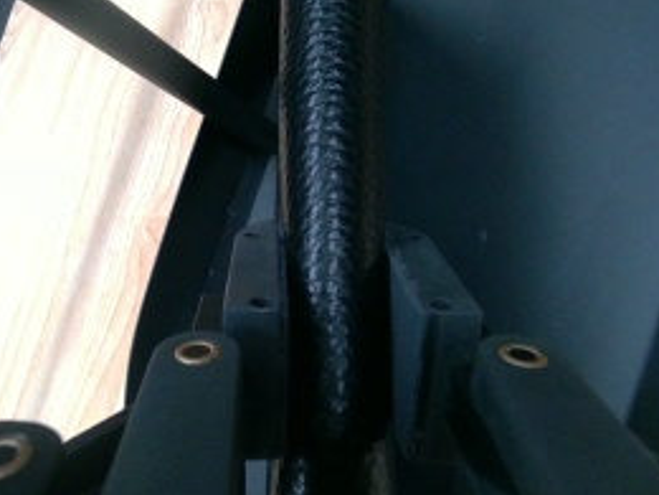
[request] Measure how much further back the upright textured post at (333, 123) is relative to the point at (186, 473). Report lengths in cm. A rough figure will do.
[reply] 5
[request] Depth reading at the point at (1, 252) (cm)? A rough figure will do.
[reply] 28
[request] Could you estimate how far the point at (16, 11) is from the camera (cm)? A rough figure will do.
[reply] 31
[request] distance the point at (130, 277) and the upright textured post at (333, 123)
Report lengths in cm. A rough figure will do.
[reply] 17
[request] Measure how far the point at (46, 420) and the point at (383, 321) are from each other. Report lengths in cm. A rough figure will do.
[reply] 21
